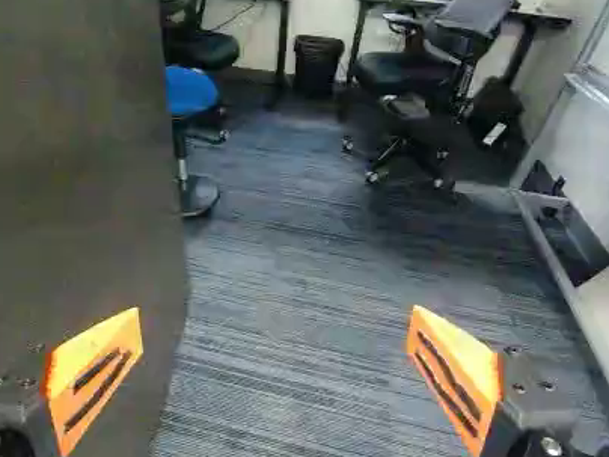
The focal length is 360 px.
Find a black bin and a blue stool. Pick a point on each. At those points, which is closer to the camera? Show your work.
Black bin: pixel (317, 64), depth ≈ 273.8 cm
Blue stool: pixel (189, 94), depth ≈ 129.7 cm
Compare the depths: 129.7 < 273.8
Closer to the camera: blue stool
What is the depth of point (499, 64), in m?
2.601
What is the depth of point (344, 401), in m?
1.046
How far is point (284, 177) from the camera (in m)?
1.952
